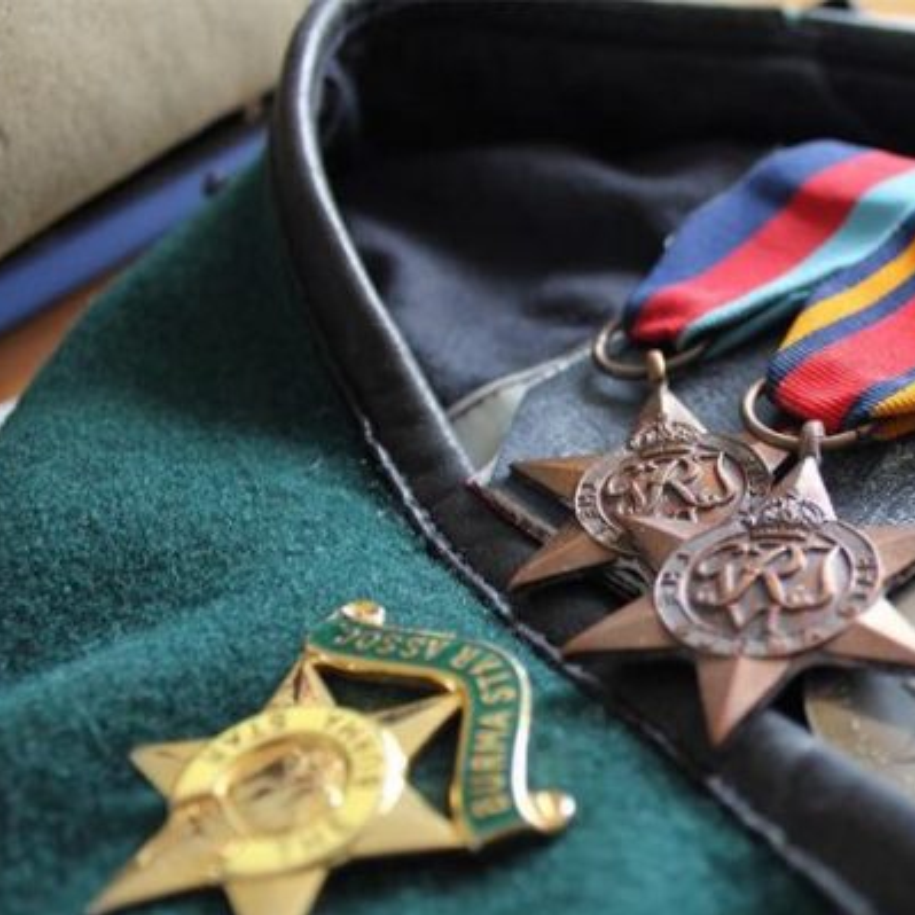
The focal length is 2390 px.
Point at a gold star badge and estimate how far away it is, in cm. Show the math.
Location: (335, 778)
Edges: (88, 911), (524, 691)
Span in the image = √((524 - 88)² + (911 - 691)²) = 488 px
Real span ≈ 4.4 cm
Distance = focal length · real span / span in the image = 2390 · 4.4 / 488 = 21.5 cm
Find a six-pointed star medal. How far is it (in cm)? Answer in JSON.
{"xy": [773, 599], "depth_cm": 22.1}
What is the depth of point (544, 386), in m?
0.270
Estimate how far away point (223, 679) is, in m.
0.227
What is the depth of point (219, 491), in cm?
25.2
